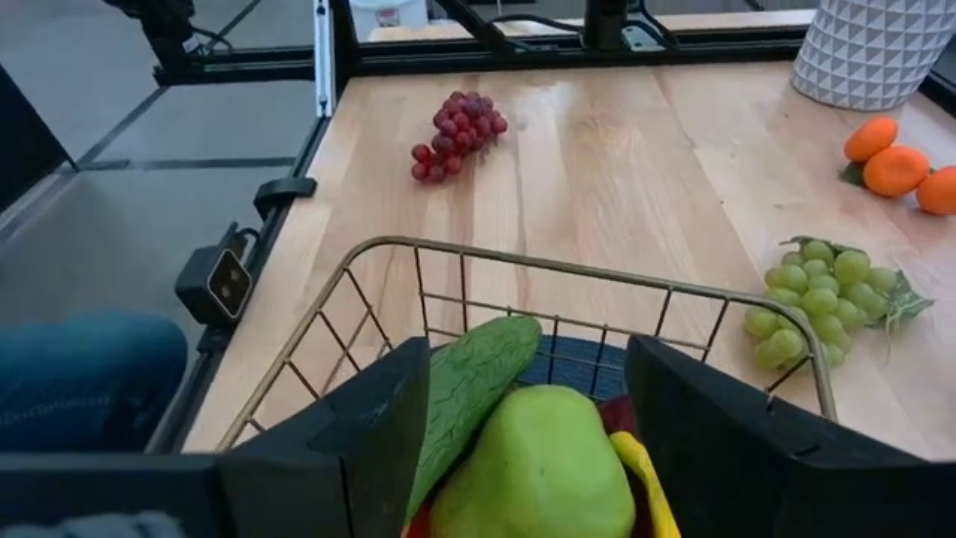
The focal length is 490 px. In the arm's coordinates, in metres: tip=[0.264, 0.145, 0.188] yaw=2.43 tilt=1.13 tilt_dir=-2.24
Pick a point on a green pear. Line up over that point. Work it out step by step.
Green pear: pixel (538, 464)
Where the gripper would land: (531, 494)
Gap right in the picture: about 0.004 m
Gap up in the picture: about 0.011 m
Picture right, in the arm's axes = (cos(yaw), sin(yaw)) = (cos(2.43), sin(2.43)) = (-0.757, 0.653)
Picture up, in the arm's axes = (-sin(yaw), cos(yaw)) = (-0.653, -0.757)
Move = gap right * picture right + gap up * picture up = 0.004 * (-0.757, 0.653) + 0.011 * (-0.653, -0.757) = (-0.010, -0.006) m
Goal = tip + move = (0.264, 0.145) + (-0.010, -0.006) = (0.254, 0.139) m
Length of the move = sqrt((-0.010)^2 + (-0.006)^2) = 0.012 m
Lined up to begin with (within 0.02 m)? 0.012 < 0.02, so yes
